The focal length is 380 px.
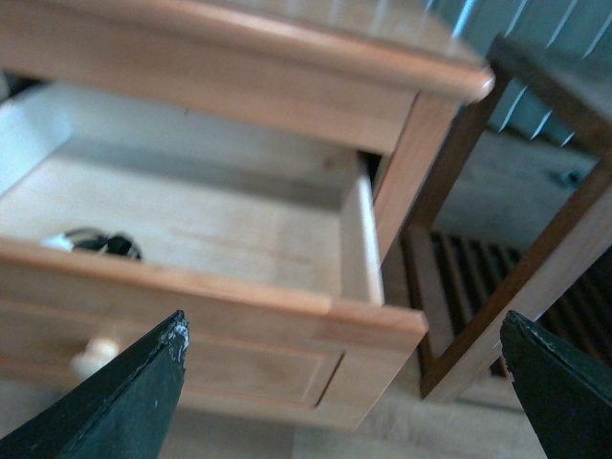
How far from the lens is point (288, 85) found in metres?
0.31

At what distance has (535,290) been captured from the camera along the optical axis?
17.23 inches

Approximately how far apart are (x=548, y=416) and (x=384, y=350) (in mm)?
145

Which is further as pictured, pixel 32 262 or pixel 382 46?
pixel 382 46

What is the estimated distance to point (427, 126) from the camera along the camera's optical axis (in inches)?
13.08

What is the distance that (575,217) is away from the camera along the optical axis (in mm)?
384

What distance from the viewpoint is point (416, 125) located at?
332 mm

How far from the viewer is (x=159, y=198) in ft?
1.32

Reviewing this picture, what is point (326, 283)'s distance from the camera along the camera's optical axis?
0.36 meters

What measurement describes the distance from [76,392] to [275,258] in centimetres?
30.7

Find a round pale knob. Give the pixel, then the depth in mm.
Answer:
[92, 357], 223 mm

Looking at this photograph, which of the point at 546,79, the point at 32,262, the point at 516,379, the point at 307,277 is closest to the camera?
the point at 516,379

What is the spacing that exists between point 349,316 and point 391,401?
19.09 inches

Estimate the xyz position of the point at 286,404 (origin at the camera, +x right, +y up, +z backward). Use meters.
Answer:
(-0.015, -0.122, -0.271)

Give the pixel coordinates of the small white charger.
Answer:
(59, 242)

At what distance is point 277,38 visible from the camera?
0.919 ft

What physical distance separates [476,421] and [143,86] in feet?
2.21

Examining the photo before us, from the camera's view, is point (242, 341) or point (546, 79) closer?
point (242, 341)

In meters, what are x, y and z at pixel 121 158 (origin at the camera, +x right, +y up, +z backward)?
(-0.214, 0.088, -0.438)
